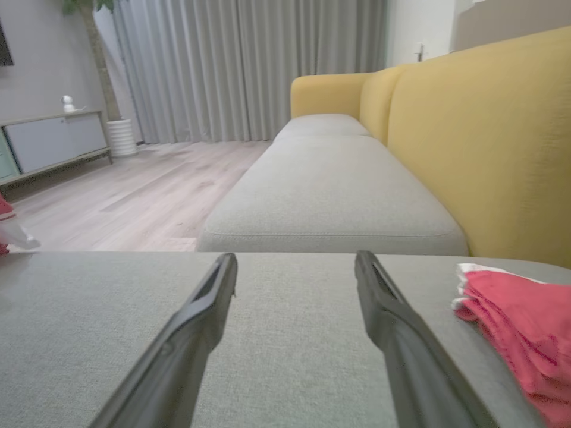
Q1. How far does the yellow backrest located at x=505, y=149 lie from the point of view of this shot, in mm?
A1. 491 mm

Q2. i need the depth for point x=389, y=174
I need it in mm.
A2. 810 mm

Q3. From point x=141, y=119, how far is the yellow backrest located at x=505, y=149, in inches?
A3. 166.9 in

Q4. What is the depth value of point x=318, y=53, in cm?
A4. 335.0 cm

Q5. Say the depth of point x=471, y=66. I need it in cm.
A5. 67.0 cm

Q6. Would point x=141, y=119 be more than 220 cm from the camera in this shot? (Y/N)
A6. Y

